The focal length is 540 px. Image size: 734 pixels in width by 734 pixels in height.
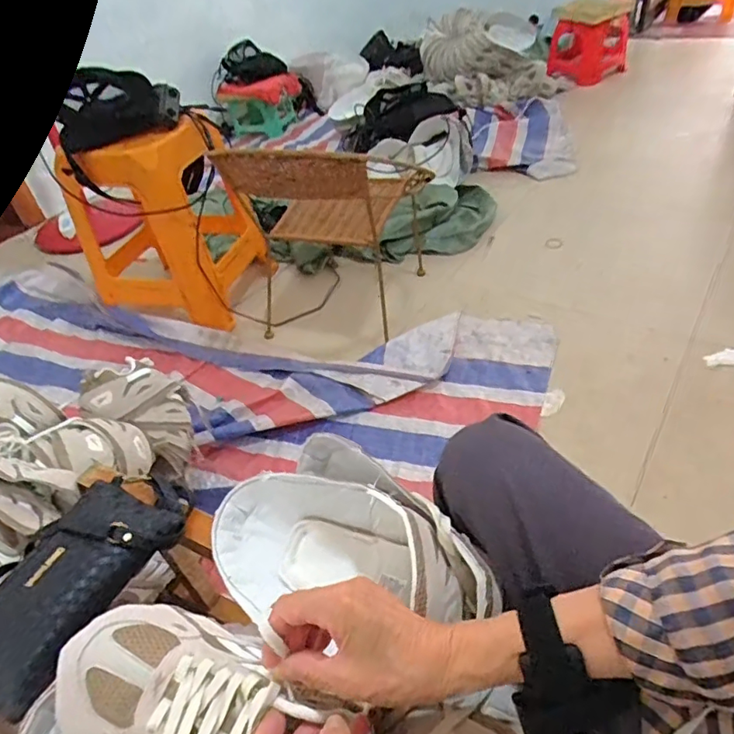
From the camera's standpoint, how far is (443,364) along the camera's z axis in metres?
1.209

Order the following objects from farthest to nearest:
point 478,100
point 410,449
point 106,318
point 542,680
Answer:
point 478,100
point 106,318
point 410,449
point 542,680

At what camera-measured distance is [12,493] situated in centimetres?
68.2

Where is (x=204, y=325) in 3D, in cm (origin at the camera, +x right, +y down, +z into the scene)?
(-41.2, -10.5, 137.0)

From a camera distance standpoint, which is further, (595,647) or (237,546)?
(237,546)

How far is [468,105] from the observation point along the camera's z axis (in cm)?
208.6

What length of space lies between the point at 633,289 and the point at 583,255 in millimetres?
205

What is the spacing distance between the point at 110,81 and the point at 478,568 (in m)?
1.208

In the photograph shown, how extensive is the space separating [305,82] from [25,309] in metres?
1.532

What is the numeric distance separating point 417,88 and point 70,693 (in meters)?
1.703

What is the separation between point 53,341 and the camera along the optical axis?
1416mm

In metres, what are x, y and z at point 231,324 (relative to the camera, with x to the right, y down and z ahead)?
(-0.343, -0.107, 1.370)

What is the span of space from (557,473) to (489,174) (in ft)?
5.214

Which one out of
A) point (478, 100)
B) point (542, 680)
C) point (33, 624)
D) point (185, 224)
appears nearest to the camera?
point (542, 680)

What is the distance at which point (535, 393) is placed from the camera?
43.70 inches

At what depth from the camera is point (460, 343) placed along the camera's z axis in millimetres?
1260

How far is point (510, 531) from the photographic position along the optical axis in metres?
0.402

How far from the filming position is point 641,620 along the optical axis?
0.301m

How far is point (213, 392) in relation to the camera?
124.9cm

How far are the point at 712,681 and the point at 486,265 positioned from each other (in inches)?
50.24

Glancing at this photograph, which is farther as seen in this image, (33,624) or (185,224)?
(185,224)

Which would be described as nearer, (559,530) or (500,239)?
(559,530)

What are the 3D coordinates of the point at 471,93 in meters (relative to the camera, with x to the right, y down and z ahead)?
(0.399, -1.046, 2.067)
